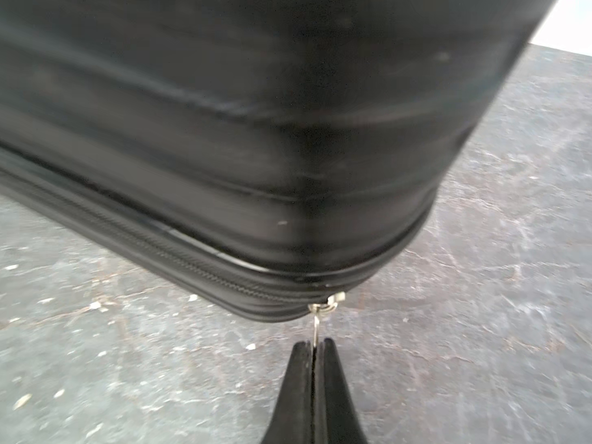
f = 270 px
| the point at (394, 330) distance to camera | 195mm |
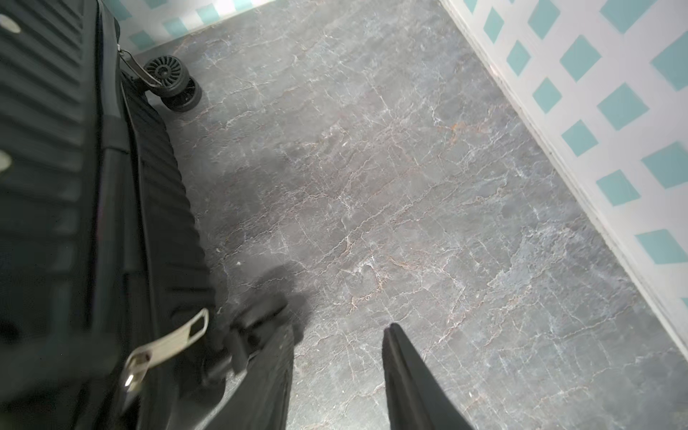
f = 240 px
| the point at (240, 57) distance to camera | 359mm |
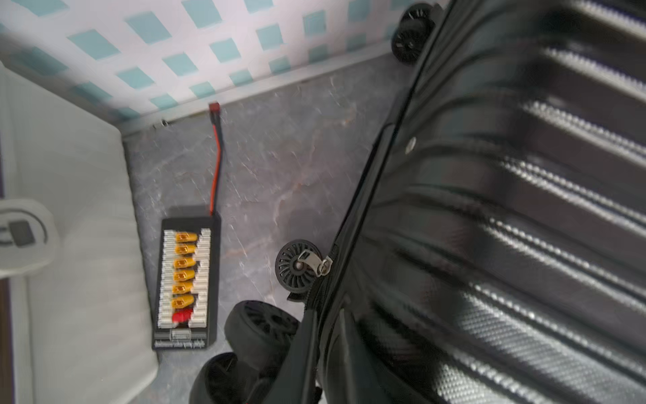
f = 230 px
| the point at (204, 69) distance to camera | 297mm |
